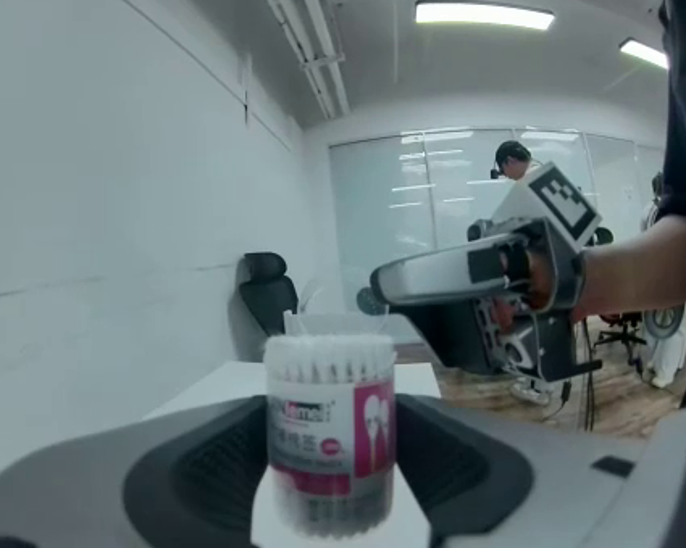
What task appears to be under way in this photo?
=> A gripper appears to be grasping or holding a cylindrical container above a white surface.
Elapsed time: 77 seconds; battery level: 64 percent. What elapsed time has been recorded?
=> The recorded elapsed time is 77 seconds.
Can you tell how far the cotton swab container at pixel (330,435) is from the camera?
=> 0.07 m.
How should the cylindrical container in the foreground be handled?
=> It should be held upright by its sides with gentle, even pressure.
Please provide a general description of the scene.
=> The photo shows an indoor room with white walls, bright ceiling lights and a wooden floor. In the foreground, gripper jaws are positioned around a clear cylindrical container with a pink and white label, while a person's arm holds another device bearing a black-and-white marker. Other people and office chairs are visible in the background.
